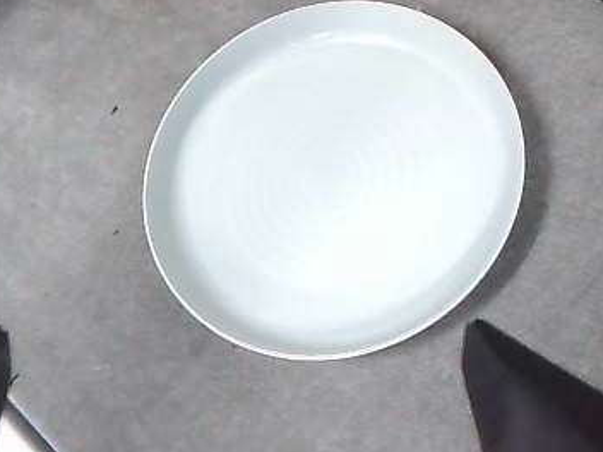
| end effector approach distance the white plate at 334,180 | 24.7 centimeters |
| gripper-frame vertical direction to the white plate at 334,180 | down |
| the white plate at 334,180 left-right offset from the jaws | 4.8 centimeters to the right |
